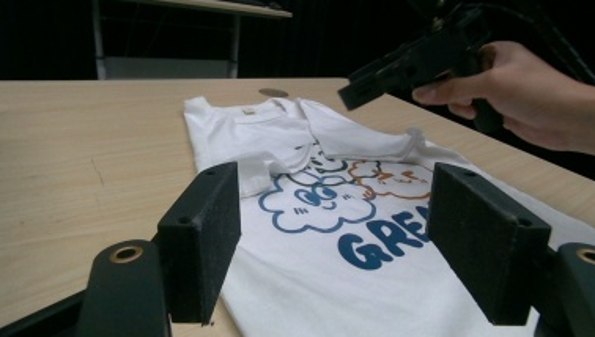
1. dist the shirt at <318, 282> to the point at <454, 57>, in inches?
About 8.3 in
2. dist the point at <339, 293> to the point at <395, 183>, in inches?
About 6.5 in
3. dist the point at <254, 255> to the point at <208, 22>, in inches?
About 84.7 in
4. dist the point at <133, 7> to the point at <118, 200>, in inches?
About 79.9 in
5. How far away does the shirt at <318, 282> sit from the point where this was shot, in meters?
About 0.210 m
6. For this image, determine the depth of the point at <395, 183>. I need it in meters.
About 0.341 m
